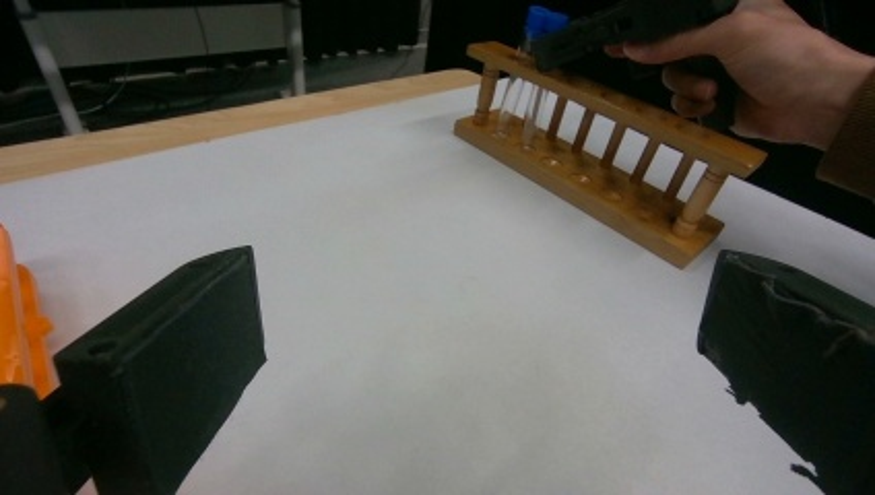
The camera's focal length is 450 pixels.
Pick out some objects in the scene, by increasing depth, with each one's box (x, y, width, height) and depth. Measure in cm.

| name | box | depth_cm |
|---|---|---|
| orange plastic object | [0, 225, 56, 173] | 16.6 |
| wooden test tube rack | [454, 41, 312, 227] | 33.9 |

